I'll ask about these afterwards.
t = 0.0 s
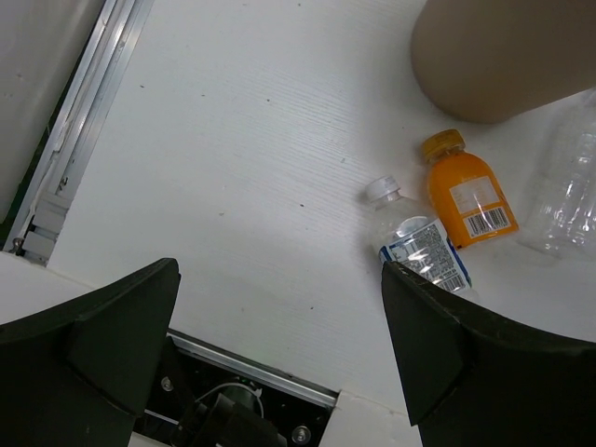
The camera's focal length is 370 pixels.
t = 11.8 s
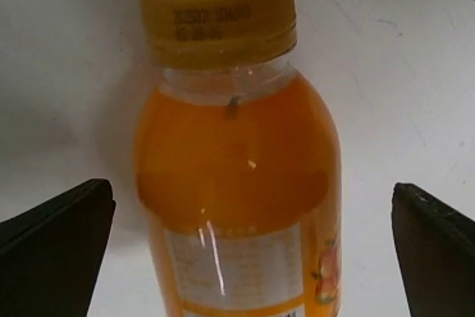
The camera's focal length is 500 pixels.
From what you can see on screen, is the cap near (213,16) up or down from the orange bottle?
Up.
